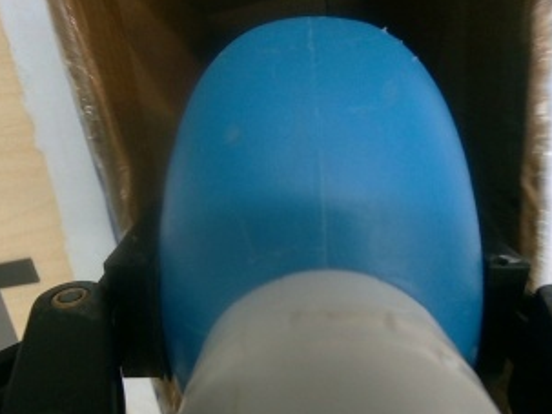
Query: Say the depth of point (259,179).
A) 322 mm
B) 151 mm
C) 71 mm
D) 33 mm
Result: C
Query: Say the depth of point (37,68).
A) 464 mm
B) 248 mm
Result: B
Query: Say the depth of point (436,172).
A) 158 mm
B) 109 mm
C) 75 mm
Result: C
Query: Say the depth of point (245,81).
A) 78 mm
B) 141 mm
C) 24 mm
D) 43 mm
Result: A
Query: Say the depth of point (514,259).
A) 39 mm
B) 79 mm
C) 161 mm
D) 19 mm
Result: B
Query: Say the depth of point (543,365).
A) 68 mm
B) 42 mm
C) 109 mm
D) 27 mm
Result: A
